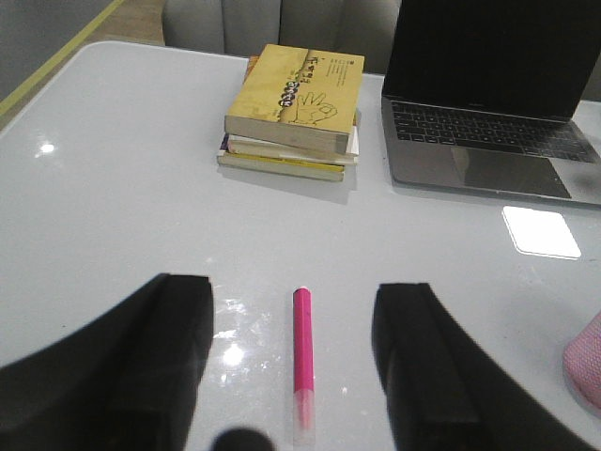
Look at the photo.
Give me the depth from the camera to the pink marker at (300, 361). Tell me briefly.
Roughly 36.3 cm.
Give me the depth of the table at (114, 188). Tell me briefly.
Roughly 50.4 cm.
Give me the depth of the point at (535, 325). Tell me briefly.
Roughly 43.0 cm.
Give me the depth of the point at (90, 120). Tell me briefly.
Roughly 59.2 cm.
